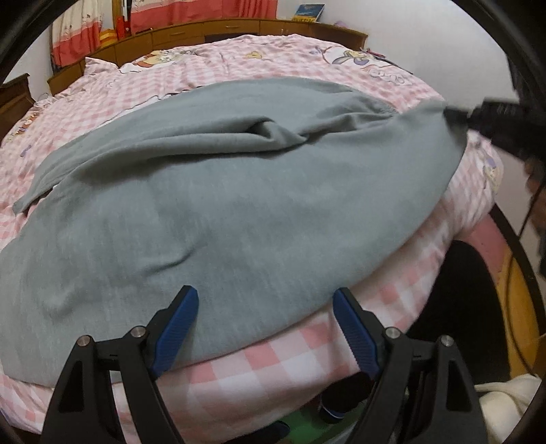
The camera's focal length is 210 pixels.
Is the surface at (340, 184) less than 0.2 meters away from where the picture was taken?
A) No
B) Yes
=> B
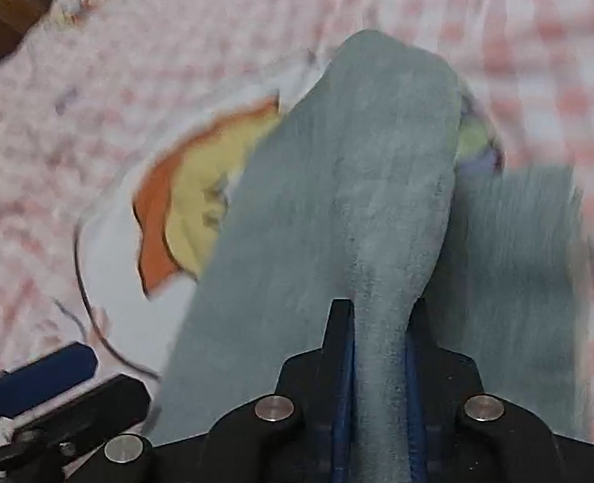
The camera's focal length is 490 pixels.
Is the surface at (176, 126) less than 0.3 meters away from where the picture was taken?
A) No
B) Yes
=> A
